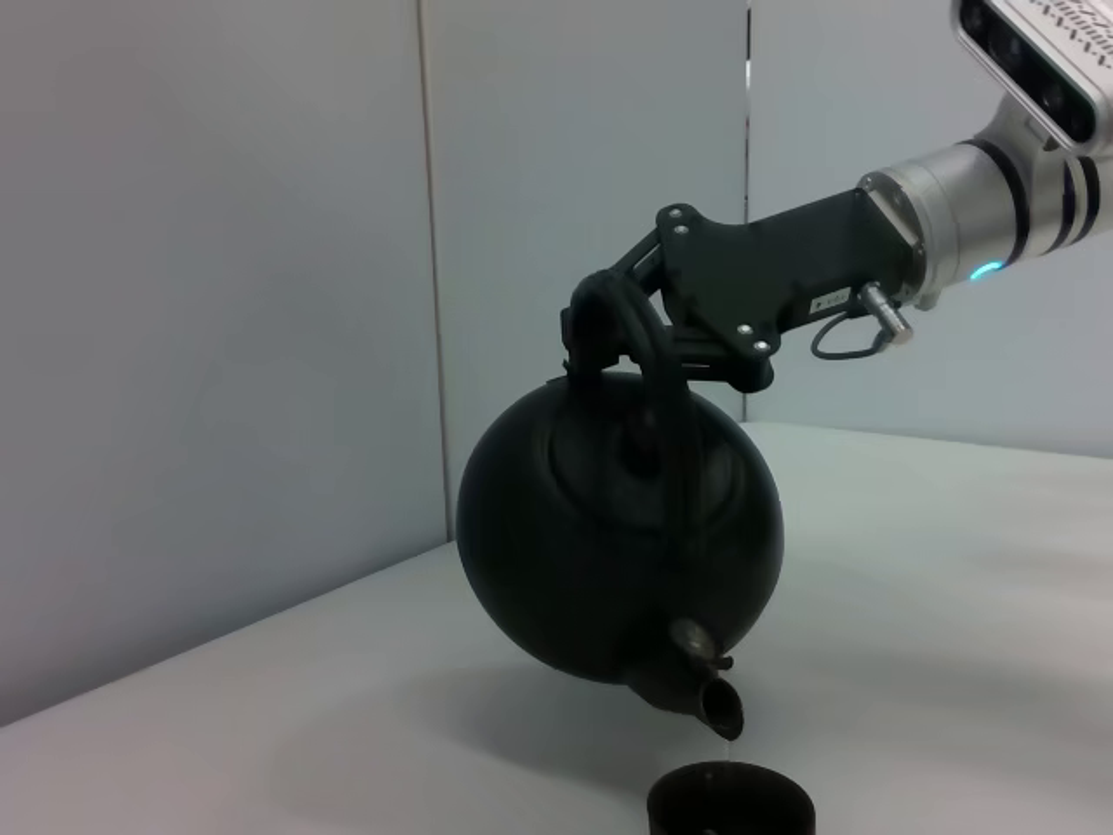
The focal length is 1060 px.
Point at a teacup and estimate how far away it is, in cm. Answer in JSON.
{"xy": [731, 809], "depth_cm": 34.7}
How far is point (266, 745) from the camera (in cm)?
43.4
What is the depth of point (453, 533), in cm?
68.0
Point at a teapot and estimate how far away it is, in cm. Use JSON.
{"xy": [609, 548], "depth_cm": 35.6}
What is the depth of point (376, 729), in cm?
44.1
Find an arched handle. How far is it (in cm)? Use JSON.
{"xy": [653, 373], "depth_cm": 35.0}
